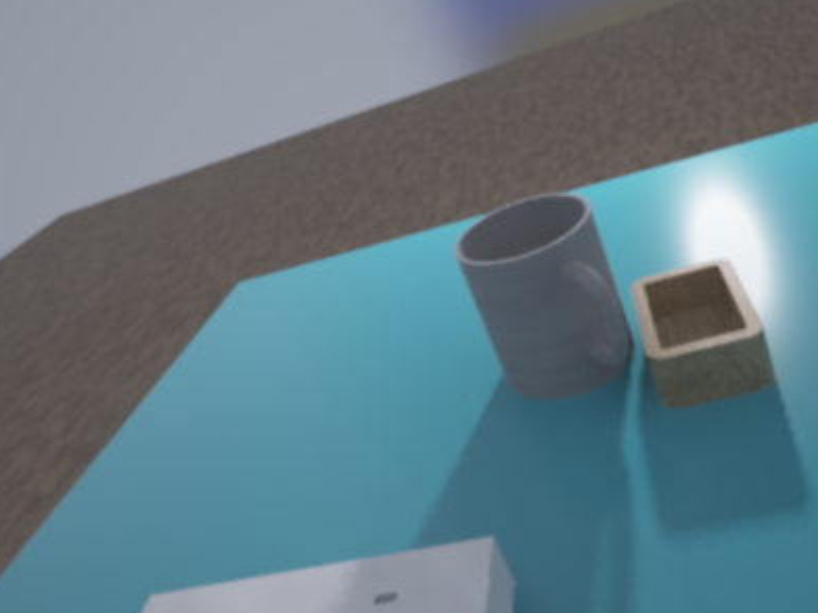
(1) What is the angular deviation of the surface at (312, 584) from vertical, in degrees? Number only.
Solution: 90
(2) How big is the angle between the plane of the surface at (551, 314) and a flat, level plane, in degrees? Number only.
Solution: 90
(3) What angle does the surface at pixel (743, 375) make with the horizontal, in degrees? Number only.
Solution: 90
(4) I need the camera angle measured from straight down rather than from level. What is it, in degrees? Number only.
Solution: 65
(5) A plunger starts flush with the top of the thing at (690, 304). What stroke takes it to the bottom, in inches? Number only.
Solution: 1.1
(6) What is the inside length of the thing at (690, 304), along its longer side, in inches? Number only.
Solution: 3.1
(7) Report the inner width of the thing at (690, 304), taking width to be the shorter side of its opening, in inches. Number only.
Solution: 1.9
